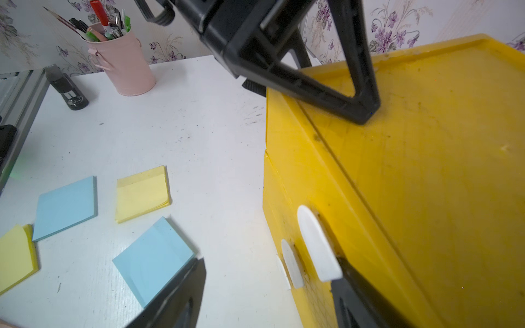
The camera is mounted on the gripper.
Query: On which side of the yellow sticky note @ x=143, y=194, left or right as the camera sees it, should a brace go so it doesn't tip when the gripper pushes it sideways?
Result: left
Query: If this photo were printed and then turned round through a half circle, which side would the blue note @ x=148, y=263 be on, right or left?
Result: right
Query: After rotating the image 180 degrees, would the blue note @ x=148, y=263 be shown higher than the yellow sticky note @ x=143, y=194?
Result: yes
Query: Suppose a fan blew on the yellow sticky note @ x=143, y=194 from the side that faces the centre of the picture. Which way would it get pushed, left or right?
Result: left
